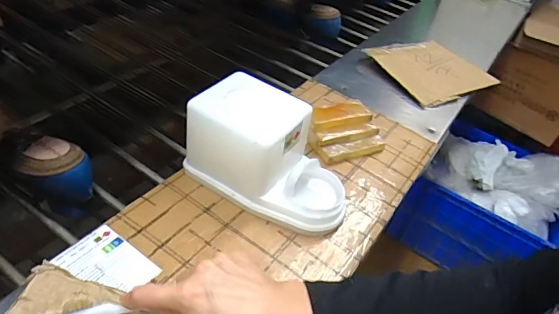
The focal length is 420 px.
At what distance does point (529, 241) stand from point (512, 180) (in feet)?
0.738

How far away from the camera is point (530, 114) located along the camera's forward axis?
1440 mm

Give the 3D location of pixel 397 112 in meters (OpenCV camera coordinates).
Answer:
(0.196, -0.073, 0.702)

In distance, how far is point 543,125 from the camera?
1.442m

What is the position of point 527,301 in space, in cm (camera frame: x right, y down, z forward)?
(18.9, 11.0, 32.2)

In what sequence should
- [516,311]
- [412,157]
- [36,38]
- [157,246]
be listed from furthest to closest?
[36,38]
[412,157]
[157,246]
[516,311]

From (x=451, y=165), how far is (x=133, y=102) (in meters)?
0.994

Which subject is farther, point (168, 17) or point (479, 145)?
point (479, 145)

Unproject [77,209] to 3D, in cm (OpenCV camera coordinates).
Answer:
(-24.5, 6.3, 51.2)

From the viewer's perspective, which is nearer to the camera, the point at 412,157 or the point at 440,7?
the point at 412,157

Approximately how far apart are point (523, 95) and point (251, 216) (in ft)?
4.212

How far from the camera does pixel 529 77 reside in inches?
53.89

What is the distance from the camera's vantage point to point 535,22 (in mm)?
1246

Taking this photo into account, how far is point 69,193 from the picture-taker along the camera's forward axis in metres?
0.499

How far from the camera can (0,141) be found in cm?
49.5

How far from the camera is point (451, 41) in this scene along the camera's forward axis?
3.582 feet

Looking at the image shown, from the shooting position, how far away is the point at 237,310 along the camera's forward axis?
321 mm

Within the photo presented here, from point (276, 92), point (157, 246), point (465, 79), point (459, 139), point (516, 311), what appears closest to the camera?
point (516, 311)

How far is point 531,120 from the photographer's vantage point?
144.7 cm

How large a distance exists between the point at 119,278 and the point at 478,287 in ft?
1.051

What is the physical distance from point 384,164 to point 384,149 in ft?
0.081

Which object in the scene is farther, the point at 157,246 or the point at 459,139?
the point at 459,139

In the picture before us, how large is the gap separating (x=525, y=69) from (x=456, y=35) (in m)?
0.406
